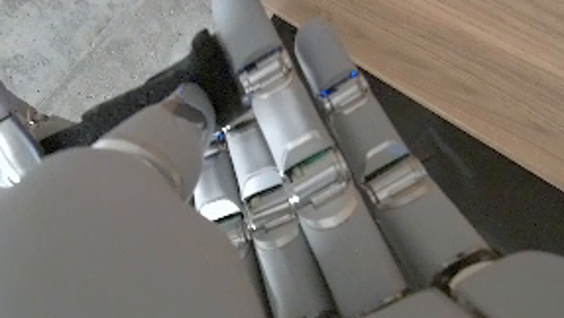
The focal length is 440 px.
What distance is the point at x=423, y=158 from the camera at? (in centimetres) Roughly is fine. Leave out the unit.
59
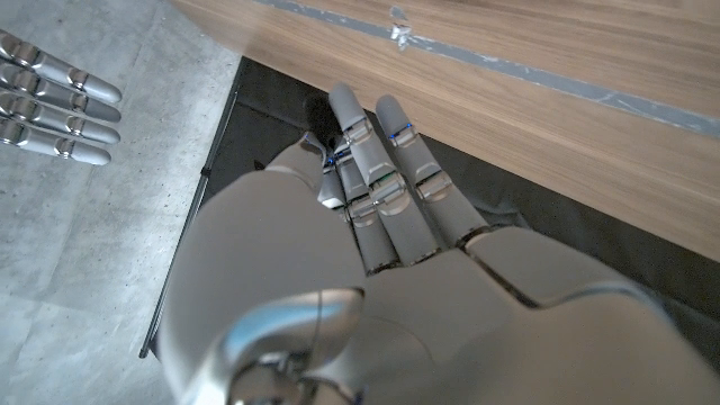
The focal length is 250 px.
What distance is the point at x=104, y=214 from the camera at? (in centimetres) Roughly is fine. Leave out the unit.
67
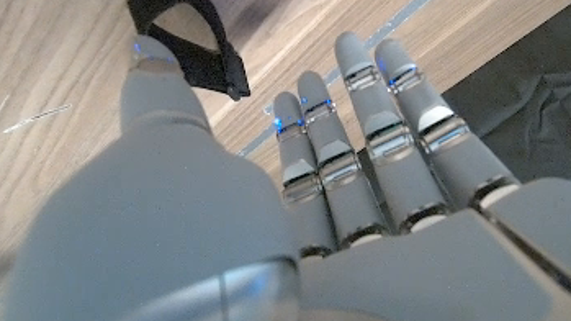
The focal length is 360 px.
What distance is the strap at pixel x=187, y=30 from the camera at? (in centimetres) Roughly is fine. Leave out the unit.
21
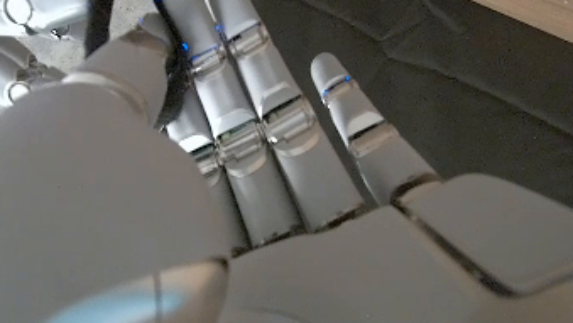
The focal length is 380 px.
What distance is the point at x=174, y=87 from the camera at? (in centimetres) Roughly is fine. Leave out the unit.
12
